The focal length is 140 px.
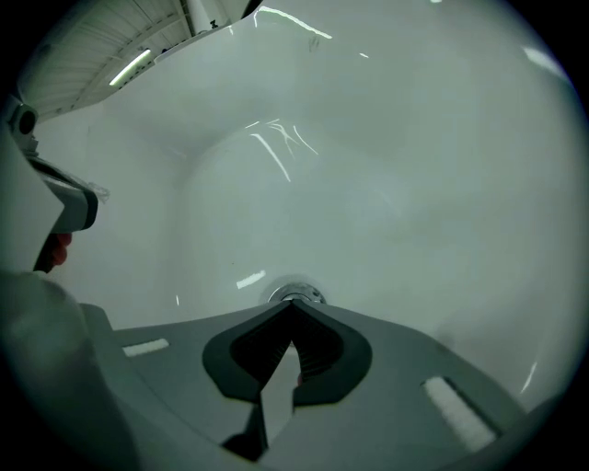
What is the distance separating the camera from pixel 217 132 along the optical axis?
436 millimetres

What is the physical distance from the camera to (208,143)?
444 millimetres
